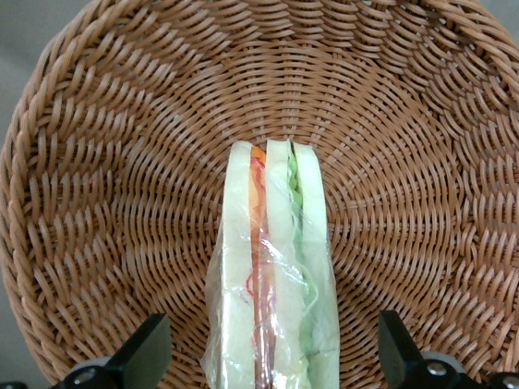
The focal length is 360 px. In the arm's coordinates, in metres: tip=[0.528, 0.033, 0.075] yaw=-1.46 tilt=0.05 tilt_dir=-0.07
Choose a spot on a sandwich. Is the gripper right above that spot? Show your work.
Sandwich: pixel (273, 273)
Where the gripper would land: (271, 301)
Offset right in the image ~ 0.002 m
Offset up in the image ~ 0.016 m
Image right, in the arm's axes = (cos(yaw), sin(yaw)) = (cos(-1.46), sin(-1.46)) = (0.111, -0.994)
Image up, in the arm's axes = (-sin(yaw), cos(yaw)) = (0.994, 0.111)
Move = offset right * image right + offset up * image up = 0.002 * (0.111, -0.994) + 0.016 * (0.994, 0.111) = (0.016, 0.000) m
Target = tip + move = (0.528, 0.033) + (0.016, 0.000) = (0.544, 0.033) m
Length of the move = sqrt(0.016**2 + 0.000**2) = 0.016 m
Lined up (within 0.02 m)? 0.016 < 0.02, so yes
